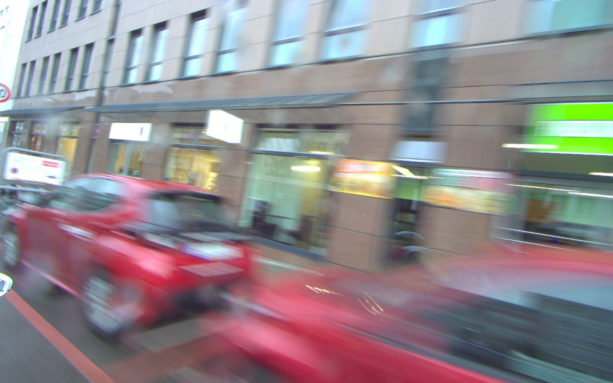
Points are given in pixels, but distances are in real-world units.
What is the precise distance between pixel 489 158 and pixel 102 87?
1402 centimetres

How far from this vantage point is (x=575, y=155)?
12.5 feet

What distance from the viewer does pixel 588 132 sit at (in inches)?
148

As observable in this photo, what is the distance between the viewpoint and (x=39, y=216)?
3.96 meters

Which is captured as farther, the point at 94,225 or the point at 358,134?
the point at 358,134

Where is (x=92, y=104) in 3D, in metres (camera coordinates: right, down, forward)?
(-8.75, -3.72, 12.77)

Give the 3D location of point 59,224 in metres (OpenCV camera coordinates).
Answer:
(-2.79, 0.27, 3.53)

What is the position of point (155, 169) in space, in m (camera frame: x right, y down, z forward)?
(-4.73, -0.92, 9.77)

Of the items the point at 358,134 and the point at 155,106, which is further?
the point at 155,106

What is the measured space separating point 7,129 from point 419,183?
2355 cm

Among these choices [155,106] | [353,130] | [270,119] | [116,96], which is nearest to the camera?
[353,130]

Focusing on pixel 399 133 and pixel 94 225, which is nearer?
pixel 94 225

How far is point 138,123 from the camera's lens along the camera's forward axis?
10.7m

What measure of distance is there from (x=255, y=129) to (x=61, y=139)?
12623 millimetres

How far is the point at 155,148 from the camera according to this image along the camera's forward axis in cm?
993

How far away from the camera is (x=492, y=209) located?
187 inches

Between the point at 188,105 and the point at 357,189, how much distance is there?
16.0 ft

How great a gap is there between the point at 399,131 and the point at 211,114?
5160 millimetres

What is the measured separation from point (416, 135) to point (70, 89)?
16328mm

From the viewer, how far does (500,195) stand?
4.73 m

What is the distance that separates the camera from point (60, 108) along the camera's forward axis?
13.6 metres

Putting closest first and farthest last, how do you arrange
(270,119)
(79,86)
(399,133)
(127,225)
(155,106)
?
(127,225) < (399,133) < (270,119) < (155,106) < (79,86)

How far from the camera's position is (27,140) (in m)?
16.6
